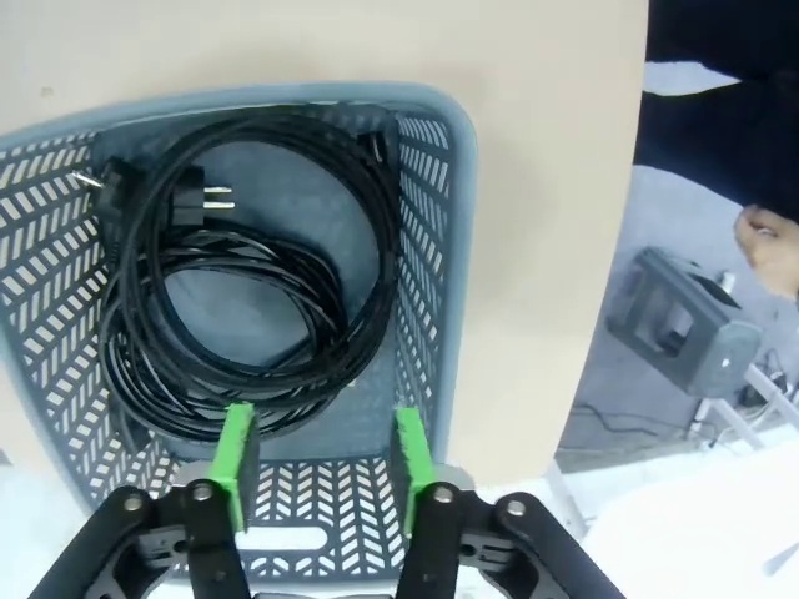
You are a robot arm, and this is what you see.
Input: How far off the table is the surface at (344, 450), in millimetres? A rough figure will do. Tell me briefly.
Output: It's 0mm up.
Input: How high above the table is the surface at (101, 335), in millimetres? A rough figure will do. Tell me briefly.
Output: Its height is 53mm.
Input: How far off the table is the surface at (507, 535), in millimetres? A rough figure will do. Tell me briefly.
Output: Its height is 228mm.
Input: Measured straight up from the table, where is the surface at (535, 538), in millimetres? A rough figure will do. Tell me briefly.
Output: It's 231mm up.
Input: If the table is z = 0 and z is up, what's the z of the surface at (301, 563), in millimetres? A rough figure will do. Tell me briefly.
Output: Its height is 104mm.
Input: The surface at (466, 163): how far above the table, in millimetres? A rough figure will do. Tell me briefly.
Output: It's 126mm up.
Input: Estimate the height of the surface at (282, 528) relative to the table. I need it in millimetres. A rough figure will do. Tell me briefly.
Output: Its height is 73mm.
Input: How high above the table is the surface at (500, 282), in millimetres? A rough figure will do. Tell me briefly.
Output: It's 0mm up.
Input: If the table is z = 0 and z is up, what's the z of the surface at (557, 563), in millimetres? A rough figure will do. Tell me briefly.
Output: It's 239mm up.
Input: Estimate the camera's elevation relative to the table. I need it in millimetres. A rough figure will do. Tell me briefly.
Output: The camera is at 281mm.
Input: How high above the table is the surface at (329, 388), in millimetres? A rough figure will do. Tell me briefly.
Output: It's 46mm up.
